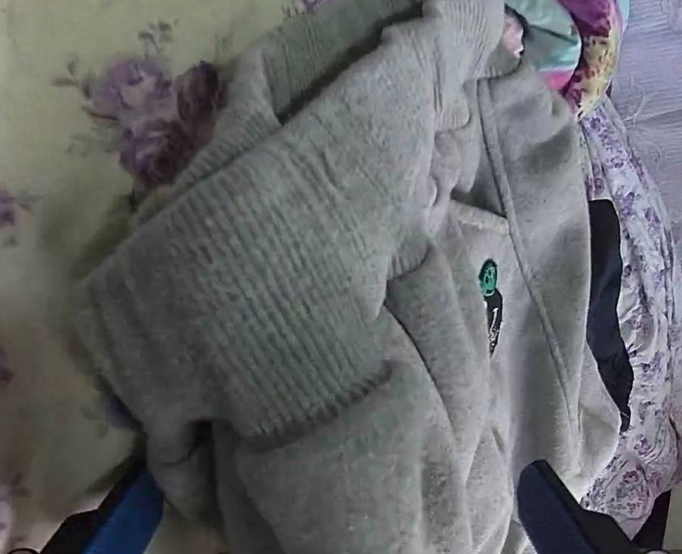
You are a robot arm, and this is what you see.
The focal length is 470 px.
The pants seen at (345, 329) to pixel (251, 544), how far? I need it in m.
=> Between the pants seen at (345, 329) and pixel (251, 544), the distance is 0.056 m.
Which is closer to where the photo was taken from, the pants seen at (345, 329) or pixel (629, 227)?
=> Of the pants seen at (345, 329) and pixel (629, 227), the shallower in depth is the pants seen at (345, 329).
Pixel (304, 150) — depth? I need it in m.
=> Pixel (304, 150) is at a depth of 0.091 m.
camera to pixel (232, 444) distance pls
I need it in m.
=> Pixel (232, 444) has a depth from the camera of 0.090 m.
